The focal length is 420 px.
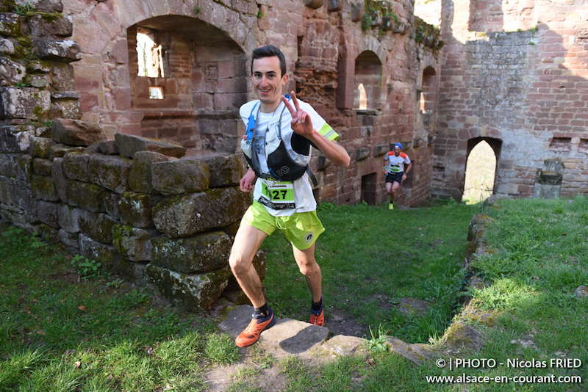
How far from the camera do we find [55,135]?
417cm

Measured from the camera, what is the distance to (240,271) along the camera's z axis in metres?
2.67

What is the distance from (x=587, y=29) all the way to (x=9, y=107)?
47.6ft

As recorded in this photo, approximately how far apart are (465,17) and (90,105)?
1247 centimetres

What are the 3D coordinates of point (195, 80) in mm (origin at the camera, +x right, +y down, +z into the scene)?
(-1579, -1849, 6727)

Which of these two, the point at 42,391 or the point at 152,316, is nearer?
the point at 42,391

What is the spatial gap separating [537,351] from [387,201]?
29.3 feet

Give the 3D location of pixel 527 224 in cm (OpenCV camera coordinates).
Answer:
(269, 33, 486)

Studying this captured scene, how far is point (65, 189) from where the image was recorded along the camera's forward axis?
12.6 ft

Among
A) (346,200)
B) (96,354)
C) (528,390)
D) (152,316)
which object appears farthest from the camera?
(346,200)

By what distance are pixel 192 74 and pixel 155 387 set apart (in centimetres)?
540

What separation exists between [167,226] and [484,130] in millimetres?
13230

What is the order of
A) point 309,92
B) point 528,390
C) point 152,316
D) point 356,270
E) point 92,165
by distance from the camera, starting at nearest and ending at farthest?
point 528,390 < point 152,316 < point 92,165 < point 356,270 < point 309,92

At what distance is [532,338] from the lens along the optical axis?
2586 millimetres

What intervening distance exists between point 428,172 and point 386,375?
42.1 feet

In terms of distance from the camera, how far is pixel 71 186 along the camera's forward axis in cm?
378

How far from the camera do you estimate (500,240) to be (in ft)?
14.1

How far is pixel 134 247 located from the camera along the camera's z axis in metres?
3.23

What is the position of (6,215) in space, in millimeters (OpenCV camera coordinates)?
(-3202, 217, 4688)

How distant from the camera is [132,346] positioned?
259 centimetres

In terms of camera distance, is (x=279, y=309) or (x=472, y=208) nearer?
(x=279, y=309)

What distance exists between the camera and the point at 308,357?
2598 millimetres

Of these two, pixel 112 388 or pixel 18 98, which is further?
pixel 18 98
